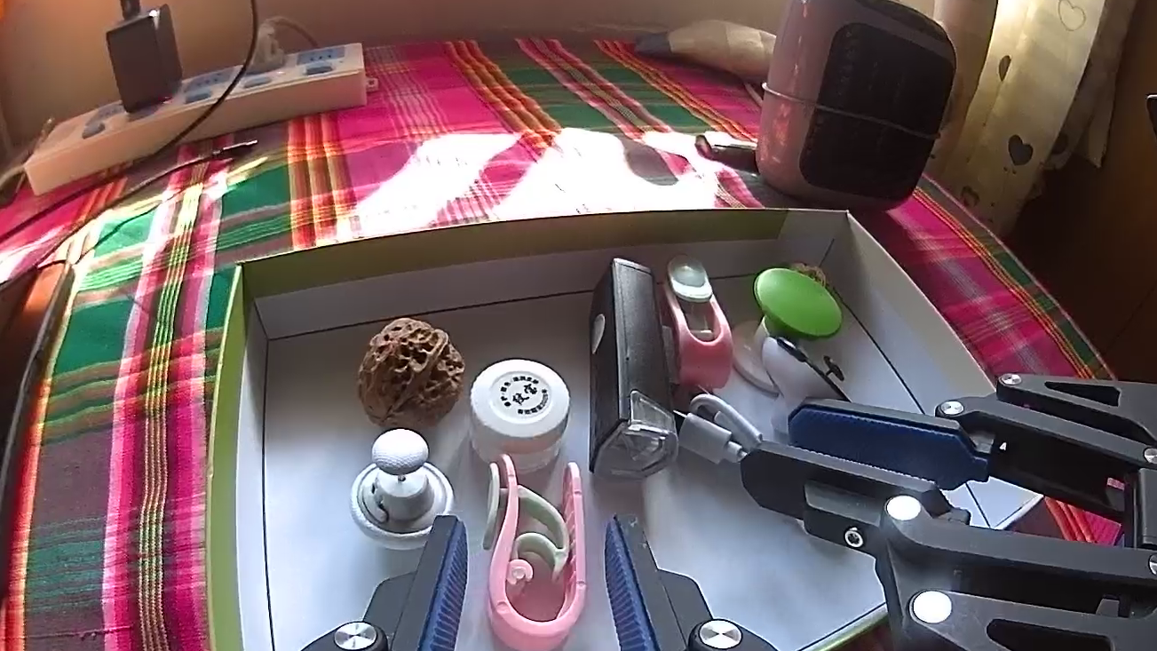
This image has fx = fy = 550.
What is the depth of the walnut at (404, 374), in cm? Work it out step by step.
Actual span ~ 2.8 cm
Edges: (361, 364), (460, 387)
Span in pixels = sqrt((460 - 361)**2 + (387 - 364)**2) = 102 px
Distance from the camera = focal length * actual span / span in pixels = 550 * 2.8 / 102 = 15.1 cm
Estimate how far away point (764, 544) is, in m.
0.145
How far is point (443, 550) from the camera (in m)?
0.104
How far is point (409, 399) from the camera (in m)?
0.141
